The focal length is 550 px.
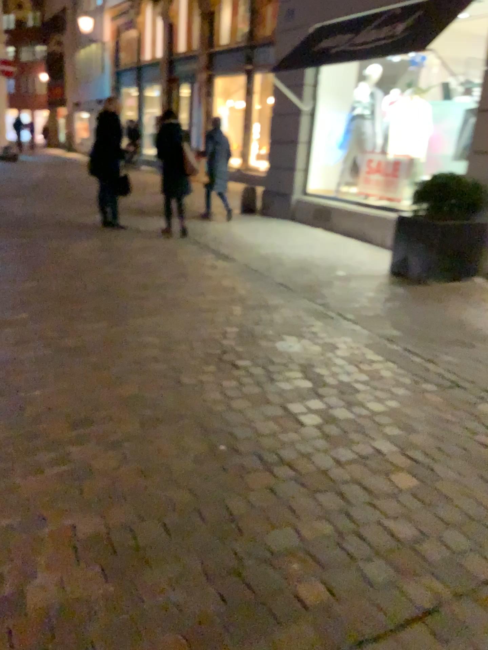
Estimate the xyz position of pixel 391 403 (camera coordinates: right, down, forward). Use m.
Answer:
(0.77, 0.45, 2.85)

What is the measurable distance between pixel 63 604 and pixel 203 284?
3.40m

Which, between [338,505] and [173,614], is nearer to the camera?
[173,614]

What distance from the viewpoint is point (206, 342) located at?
3420 mm

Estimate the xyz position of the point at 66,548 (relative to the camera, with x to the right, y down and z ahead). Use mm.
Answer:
(-549, 717, 1701)

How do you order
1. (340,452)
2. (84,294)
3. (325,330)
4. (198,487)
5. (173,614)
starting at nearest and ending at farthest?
(173,614), (198,487), (340,452), (325,330), (84,294)

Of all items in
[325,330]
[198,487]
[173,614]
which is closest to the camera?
[173,614]

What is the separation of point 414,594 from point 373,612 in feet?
0.51

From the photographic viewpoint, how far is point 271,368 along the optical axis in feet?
10.3

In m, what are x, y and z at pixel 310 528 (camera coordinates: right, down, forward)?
(0.23, 0.71, 1.85)

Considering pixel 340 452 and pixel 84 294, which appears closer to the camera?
pixel 340 452

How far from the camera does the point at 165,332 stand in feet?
11.6

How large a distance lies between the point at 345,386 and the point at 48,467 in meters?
1.61

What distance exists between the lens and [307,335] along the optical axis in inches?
148

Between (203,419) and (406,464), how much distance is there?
903mm

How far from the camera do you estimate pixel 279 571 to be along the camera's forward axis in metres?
1.65

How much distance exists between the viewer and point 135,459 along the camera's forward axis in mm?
2160

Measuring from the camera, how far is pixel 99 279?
460 cm

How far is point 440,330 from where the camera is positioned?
4.10 m

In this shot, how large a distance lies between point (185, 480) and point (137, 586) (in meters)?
0.52

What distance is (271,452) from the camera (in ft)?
7.50

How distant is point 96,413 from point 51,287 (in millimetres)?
2125

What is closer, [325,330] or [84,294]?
[325,330]
